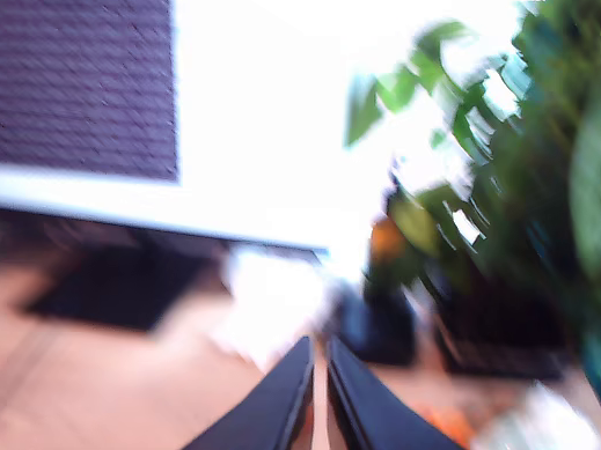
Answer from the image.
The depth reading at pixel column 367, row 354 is 523 mm.
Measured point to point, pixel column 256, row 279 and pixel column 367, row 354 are 145 mm apart.
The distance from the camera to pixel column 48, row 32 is 502 mm.
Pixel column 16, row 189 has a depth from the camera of 581 mm.
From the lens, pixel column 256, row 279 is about 576 mm away.
